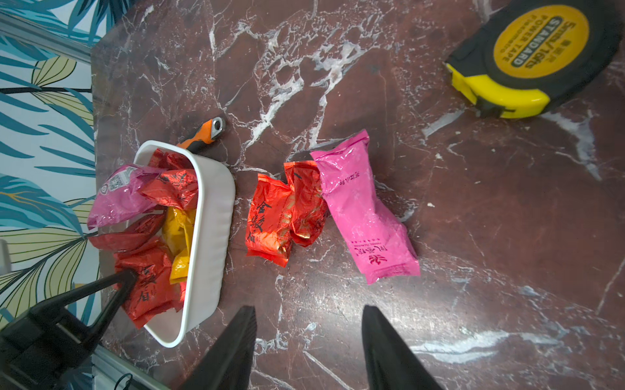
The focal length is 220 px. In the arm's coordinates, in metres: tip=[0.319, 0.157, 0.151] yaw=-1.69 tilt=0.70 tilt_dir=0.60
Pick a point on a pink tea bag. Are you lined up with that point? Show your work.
Pink tea bag: at (374, 233)
Going straight down, the gripper lands at: (370, 258)
Error right in the image ≈ 0.006 m
Error up in the image ≈ 0.023 m
Image right, in the arm's axes = (cos(yaw), sin(yaw)) = (cos(-1.69), sin(-1.69)) = (-0.119, -0.993)
Image up, in the arm's axes = (-sin(yaw), cos(yaw)) = (0.993, -0.119)
Move = error right * image right + error up * image up = 0.006 * (-0.119, -0.993) + 0.023 * (0.993, -0.119) = (0.022, -0.009) m
Target = tip + move = (0.319, 0.157) + (0.022, -0.009) = (0.341, 0.148) m
Length of the move = sqrt(0.022^2 + (-0.009)^2) = 0.024 m
Lined up (within 0.02 m)? 0.024 >= 0.02, so no
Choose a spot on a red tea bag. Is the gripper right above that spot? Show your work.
Red tea bag: at (268, 233)
Going straight down, the gripper lands at: (370, 258)
Error right in the image ≈ -0.112 m
Error up in the image ≈ 0.013 m
Image right, in the arm's axes = (cos(yaw), sin(yaw)) = (cos(-1.69), sin(-1.69)) = (-0.119, -0.993)
Image up, in the arm's axes = (-sin(yaw), cos(yaw)) = (0.993, -0.119)
Move = error right * image right + error up * image up = -0.112 * (-0.119, -0.993) + 0.013 * (0.993, -0.119) = (0.026, 0.110) m
Target = tip + move = (0.319, 0.157) + (0.026, 0.110) = (0.345, 0.267) m
Length of the move = sqrt(0.026^2 + 0.110^2) = 0.113 m
Lined up (within 0.02 m)? 0.113 >= 0.02, so no
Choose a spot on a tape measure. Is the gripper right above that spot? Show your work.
Tape measure: at (543, 46)
Going straight down, the gripper lands at: (370, 258)
Error right in the image ≈ 0.108 m
Error up in the image ≈ 0.136 m
Image right, in the arm's axes = (cos(yaw), sin(yaw)) = (cos(-1.69), sin(-1.69)) = (-0.119, -0.993)
Image up, in the arm's axes = (-sin(yaw), cos(yaw)) = (0.993, -0.119)
Move = error right * image right + error up * image up = 0.108 * (-0.119, -0.993) + 0.136 * (0.993, -0.119) = (0.122, -0.123) m
Target = tip + move = (0.319, 0.157) + (0.122, -0.123) = (0.441, 0.034) m
Length of the move = sqrt(0.122^2 + (-0.123)^2) = 0.173 m
Lined up (within 0.02 m)? 0.173 >= 0.02, so no
